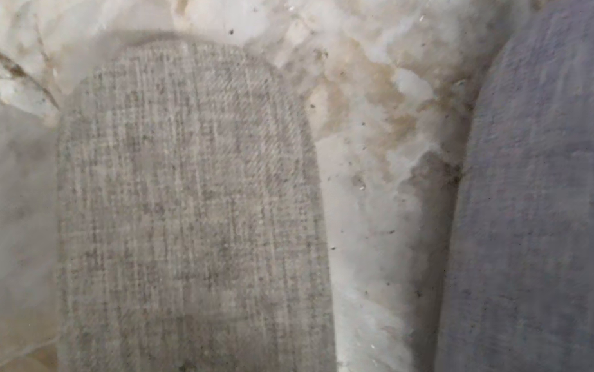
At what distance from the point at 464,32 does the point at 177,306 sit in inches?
4.43

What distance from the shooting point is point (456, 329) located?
4.90 inches

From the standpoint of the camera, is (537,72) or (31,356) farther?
(537,72)

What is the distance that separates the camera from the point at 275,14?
125 mm

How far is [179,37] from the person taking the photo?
115 millimetres

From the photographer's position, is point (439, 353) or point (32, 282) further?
point (439, 353)

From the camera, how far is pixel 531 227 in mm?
116

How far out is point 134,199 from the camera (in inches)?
3.28

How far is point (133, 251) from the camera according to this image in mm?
81

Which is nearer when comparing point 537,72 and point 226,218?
point 226,218

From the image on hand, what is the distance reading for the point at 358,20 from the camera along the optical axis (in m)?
0.13

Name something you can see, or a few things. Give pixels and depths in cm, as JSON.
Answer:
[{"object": "grey case", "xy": [189, 254], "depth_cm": 8.5}]

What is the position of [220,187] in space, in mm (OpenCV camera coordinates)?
(-17, 1, 90)

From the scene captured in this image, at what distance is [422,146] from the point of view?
138 millimetres

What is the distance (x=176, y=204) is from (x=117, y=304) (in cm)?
2.2

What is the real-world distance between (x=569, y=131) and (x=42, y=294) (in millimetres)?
130

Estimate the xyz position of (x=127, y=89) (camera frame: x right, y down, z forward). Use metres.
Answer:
(-0.037, -0.019, 0.089)

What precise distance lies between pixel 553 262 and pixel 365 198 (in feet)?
0.14
